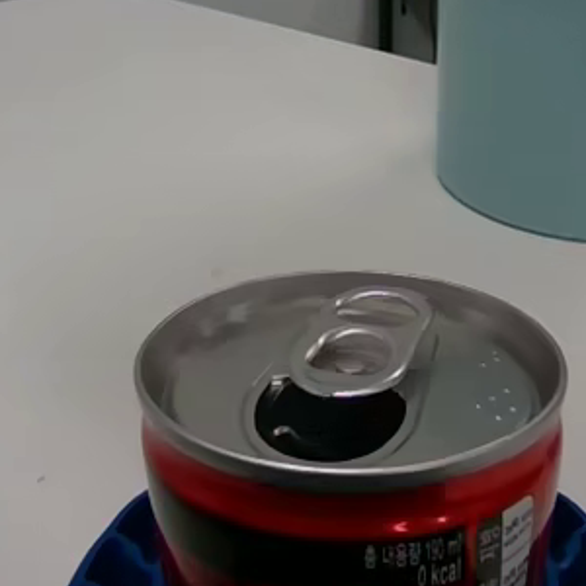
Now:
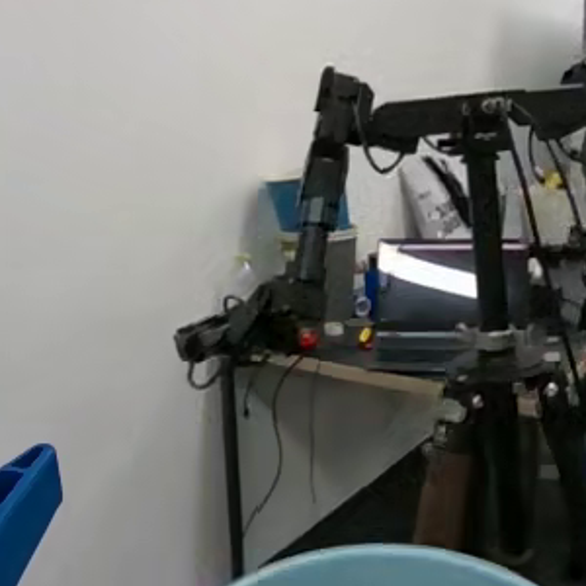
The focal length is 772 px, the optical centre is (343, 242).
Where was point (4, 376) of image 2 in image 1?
out of view
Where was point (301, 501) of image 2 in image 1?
hidden
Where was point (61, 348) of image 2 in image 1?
out of view
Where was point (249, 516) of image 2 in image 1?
hidden
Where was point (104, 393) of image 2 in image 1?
out of view
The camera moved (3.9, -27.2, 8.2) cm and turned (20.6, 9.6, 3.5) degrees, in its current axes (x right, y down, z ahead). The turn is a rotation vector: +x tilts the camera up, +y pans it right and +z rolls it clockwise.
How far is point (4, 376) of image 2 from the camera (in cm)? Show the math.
In image 1: out of view, so can't triangulate
Estimated depth ≈ 140.2 cm
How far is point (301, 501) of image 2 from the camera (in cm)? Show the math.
In image 1: hidden, so can't triangulate
Estimated depth ≈ 219.0 cm
